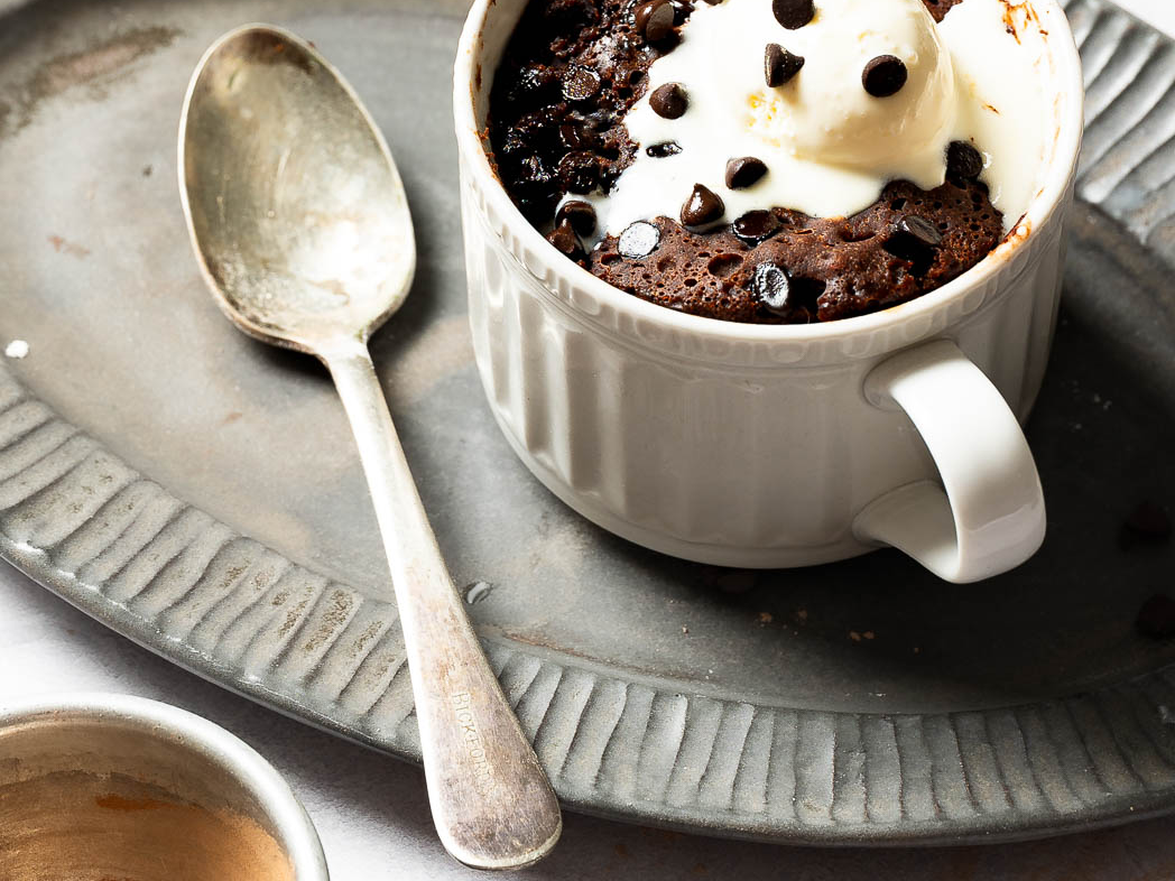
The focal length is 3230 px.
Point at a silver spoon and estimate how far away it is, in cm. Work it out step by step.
Position in the image: (324, 304)
Edge pixels: (237, 30), (510, 868)
Span in pixels = √((510 − 237)² + (868 − 30)²) = 881 px
Real span ≈ 13.8 cm
Distance from the camera = focal length × real span ÷ span in pixels = 3230 × 13.8 ÷ 881 = 50.6 cm
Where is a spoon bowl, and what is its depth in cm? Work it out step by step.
Position in the image: (292, 195)
Edge pixels: (237, 33), (338, 335)
Span in pixels = √((338 − 237)² + (335 − 33)²) = 318 px
Real span ≈ 5.1 cm
Distance from the camera = focal length × real span ÷ span in pixels = 3230 × 5.1 ÷ 318 = 51.8 cm
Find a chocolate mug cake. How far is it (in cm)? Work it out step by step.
Position in the image: (757, 102)
Edge pixels: (497, 72), (1005, 129)
Span in pixels = √((1005 − 497)² + (129 − 72)²) = 511 px
Real span ≈ 7.3 cm
Distance from the camera = focal length × real span ÷ span in pixels = 3230 × 7.3 ÷ 511 = 46.1 cm
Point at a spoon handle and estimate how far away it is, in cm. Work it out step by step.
Position in the image: (449, 660)
Edge pixels: (348, 350), (515, 865)
Span in pixels = √((515 − 348)² + (865 − 350)²) = 541 px
Real span ≈ 7.5 cm
Distance from the camera = focal length × real span ÷ span in pixels = 3230 × 7.5 ÷ 541 = 44.8 cm
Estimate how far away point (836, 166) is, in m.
0.458
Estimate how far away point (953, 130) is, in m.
0.465
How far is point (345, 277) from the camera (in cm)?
50.5
